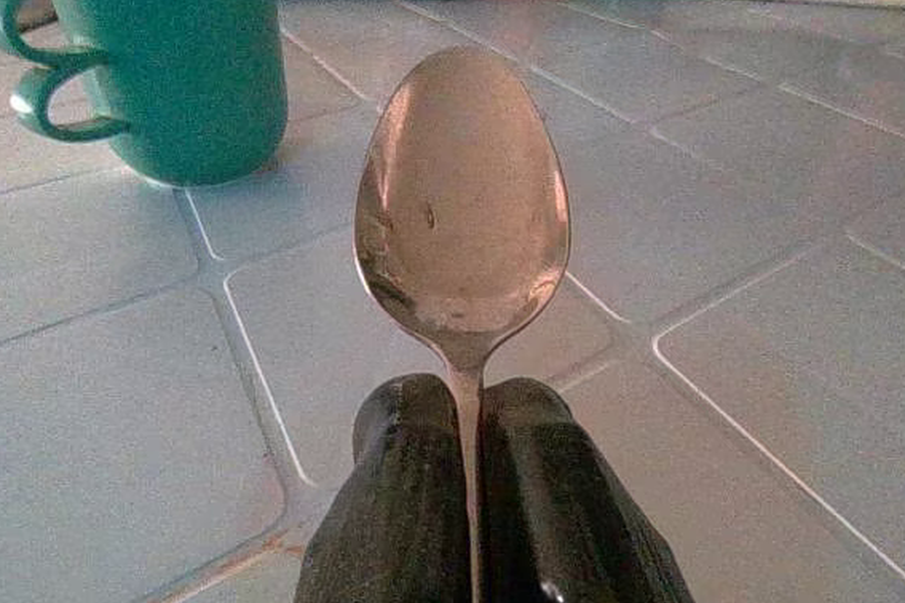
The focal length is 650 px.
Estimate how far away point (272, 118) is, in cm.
25.2
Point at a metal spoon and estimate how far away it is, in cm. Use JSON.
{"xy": [460, 208], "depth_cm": 12.2}
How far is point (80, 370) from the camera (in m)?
0.168
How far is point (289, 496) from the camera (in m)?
0.136
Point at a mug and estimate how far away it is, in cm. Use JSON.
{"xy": [166, 75], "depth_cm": 21.7}
